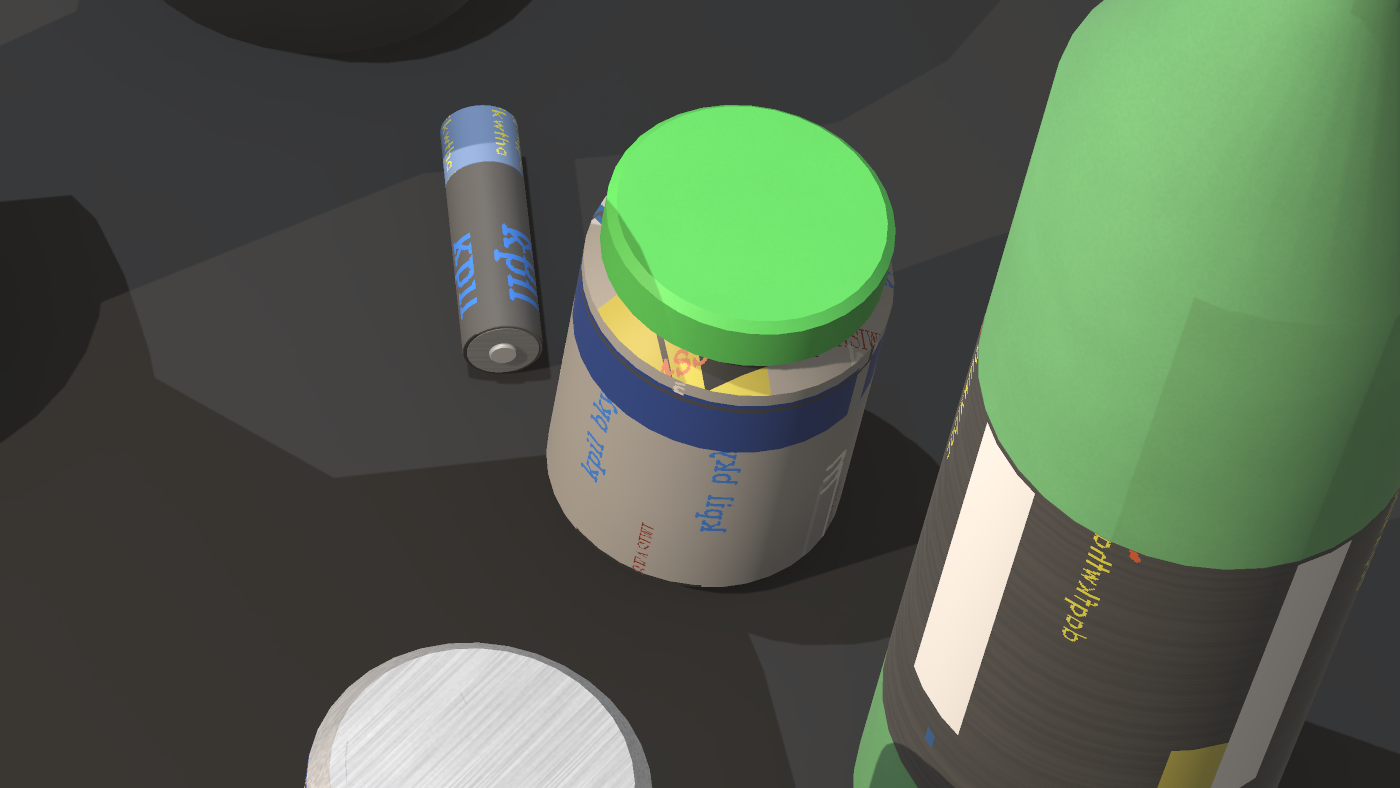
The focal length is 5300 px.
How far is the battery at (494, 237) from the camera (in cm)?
120.8
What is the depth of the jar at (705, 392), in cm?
121.5
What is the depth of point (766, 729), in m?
1.163
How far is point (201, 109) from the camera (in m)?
1.246
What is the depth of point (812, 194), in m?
1.128
